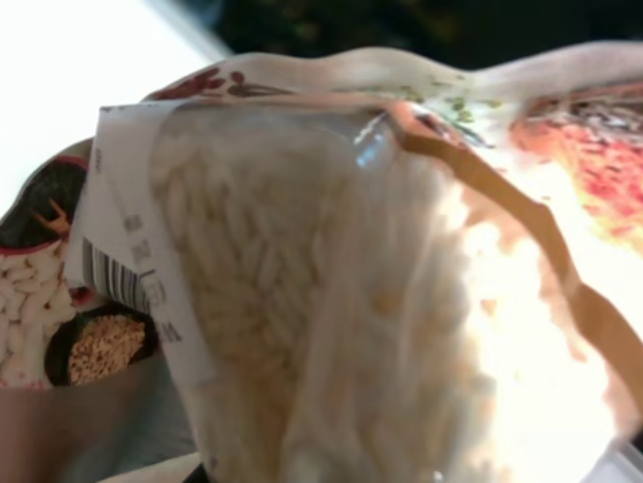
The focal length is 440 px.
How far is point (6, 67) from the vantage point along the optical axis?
411mm

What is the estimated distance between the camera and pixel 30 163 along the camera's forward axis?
0.474 m

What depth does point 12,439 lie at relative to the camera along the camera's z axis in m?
0.434

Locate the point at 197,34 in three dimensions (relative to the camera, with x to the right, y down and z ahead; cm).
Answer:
(-12.0, -20.0, 41.0)

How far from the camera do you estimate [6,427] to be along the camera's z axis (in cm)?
43.5

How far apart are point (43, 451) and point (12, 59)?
415mm

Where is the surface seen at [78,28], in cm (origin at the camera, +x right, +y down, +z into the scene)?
(-22.9, -20.0, 38.9)

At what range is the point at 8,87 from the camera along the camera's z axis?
423 millimetres

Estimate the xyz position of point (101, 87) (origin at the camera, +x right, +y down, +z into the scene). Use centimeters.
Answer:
(-22.3, -15.5, 42.1)

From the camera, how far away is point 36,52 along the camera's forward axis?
40.2 cm

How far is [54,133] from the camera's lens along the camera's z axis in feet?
1.481

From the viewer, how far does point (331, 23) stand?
1.375 ft

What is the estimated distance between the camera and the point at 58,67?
0.410m

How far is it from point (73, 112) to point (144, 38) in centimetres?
11.8

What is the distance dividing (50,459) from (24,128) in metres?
0.365
